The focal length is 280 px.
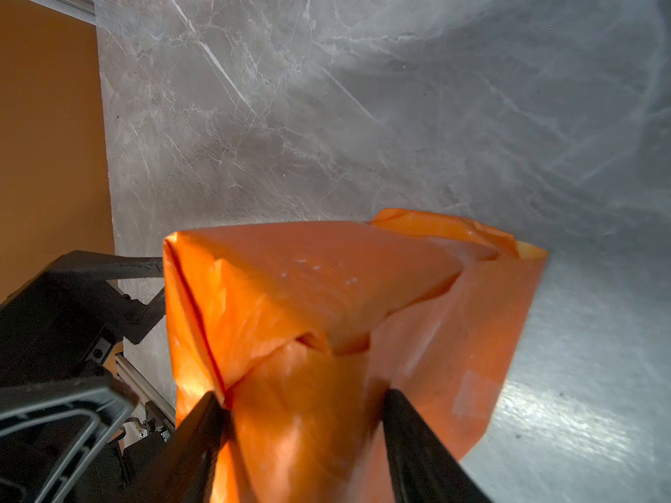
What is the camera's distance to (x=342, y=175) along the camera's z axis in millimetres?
204

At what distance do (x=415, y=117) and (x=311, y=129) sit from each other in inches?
3.19

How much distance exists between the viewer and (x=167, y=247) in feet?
0.320

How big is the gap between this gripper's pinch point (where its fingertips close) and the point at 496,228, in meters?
0.125

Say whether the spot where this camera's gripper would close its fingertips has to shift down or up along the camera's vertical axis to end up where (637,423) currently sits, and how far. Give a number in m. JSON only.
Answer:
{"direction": "down", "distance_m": 0.018}

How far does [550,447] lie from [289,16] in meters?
0.304

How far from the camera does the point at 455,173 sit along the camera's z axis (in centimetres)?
16.2

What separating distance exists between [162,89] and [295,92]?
0.259 meters

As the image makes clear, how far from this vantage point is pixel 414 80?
168 mm

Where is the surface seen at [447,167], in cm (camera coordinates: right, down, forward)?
(6.1, -4.4, 16.4)

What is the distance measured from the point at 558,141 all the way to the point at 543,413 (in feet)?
0.394

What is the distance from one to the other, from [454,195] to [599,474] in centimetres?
13.3

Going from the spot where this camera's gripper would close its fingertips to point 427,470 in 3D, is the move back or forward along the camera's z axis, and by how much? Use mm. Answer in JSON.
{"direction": "back", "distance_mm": 27}

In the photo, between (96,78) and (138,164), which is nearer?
(138,164)

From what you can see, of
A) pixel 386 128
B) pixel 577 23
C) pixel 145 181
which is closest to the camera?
pixel 577 23

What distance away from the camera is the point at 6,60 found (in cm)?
43.4

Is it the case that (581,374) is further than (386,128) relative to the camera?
No

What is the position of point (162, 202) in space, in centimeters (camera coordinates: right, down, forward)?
(-25.5, -6.8, 38.6)

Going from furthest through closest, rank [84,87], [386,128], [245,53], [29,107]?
[84,87]
[29,107]
[245,53]
[386,128]

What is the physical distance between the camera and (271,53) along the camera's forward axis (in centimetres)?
23.2

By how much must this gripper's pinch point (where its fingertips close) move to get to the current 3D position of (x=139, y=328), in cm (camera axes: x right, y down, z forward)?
(-11.2, -0.2, 7.1)

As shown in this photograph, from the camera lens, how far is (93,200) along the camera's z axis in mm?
546

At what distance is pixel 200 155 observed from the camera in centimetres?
31.3

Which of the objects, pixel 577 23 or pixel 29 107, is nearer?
pixel 577 23

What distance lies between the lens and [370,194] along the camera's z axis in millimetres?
193

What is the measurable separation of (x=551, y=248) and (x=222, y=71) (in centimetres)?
30.5

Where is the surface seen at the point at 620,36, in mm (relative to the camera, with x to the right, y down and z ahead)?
(111, -79, 123)
